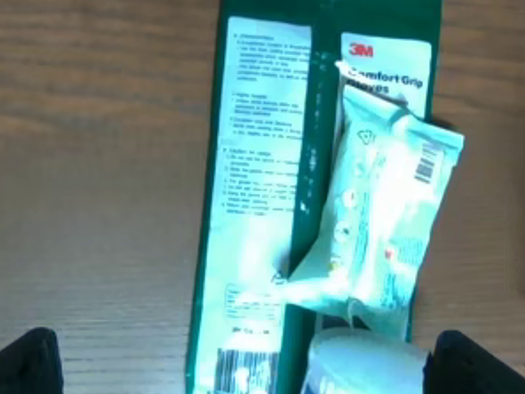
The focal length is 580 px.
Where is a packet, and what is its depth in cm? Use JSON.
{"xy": [398, 154], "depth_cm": 33.1}
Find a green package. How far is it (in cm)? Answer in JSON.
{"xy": [311, 13], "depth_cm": 35.2}
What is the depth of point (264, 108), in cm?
34.3
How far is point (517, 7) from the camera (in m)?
0.381
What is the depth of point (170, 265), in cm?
34.7
